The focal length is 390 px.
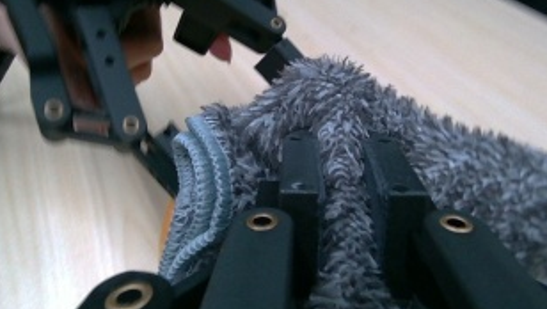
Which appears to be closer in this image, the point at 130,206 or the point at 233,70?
the point at 130,206

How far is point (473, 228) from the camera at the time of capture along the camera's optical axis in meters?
0.07

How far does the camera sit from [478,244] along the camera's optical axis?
0.203 feet

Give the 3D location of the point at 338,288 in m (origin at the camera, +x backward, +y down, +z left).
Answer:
(-0.077, 0.026, -0.013)

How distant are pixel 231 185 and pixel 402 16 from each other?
16.74 inches

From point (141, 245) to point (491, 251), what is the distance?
0.20m

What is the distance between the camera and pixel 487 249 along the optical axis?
60mm

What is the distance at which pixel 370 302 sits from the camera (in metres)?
0.08

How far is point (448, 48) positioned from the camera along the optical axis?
1.310ft

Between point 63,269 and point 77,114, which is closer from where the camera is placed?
point 77,114

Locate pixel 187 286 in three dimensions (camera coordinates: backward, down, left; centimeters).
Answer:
(-6.9, 2.3, 1.5)

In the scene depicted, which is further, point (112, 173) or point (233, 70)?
point (233, 70)

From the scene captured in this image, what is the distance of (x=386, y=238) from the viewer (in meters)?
0.07

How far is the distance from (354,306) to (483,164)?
1.82 inches

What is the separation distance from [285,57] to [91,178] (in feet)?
0.54

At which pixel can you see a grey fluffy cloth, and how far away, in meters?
(455, 166), 0.092 meters

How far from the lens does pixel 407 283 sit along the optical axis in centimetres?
7.6

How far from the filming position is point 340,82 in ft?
0.38
